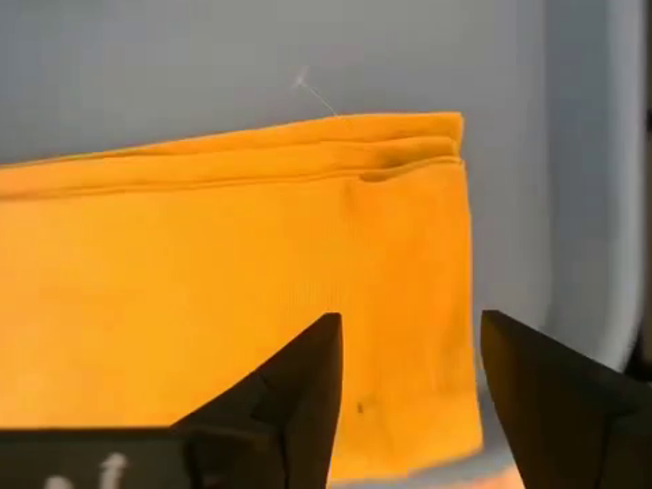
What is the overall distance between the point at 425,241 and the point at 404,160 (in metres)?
0.027

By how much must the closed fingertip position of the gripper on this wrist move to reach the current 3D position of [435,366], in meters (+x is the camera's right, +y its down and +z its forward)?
(0.016, 0.021, 0.037)

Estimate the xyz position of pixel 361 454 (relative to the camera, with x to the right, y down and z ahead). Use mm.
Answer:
(13, 73, 151)

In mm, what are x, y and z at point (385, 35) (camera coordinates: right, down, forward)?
(21, -71, 149)

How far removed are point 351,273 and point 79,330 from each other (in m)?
0.094

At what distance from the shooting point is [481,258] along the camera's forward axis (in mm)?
161

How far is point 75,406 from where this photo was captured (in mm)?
158

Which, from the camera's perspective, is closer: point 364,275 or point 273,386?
point 273,386

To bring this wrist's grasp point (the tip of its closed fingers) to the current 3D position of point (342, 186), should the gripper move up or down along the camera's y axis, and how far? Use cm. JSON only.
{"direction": "up", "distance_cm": 3.9}

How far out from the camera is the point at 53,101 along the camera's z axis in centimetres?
15.3

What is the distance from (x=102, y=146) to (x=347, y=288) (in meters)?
0.095

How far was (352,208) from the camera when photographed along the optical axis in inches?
5.60

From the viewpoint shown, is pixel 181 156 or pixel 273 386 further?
pixel 181 156

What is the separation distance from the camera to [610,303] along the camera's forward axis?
14.8 centimetres

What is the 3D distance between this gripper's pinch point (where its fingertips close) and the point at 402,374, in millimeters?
46

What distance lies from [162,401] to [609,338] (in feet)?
0.527

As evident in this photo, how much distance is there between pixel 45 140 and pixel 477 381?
0.561 ft

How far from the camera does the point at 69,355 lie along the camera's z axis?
0.157 metres

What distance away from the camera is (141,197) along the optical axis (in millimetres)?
149

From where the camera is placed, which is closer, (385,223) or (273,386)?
(273,386)

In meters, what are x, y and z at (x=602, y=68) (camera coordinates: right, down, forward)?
(0.090, -0.058, 0.135)

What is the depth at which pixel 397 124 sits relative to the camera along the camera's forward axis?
0.476ft

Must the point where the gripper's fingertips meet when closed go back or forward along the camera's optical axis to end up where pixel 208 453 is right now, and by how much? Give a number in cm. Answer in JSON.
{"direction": "back", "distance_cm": 6.9}

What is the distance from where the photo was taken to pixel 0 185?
15.1 centimetres

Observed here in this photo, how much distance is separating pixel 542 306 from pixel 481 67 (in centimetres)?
9.1
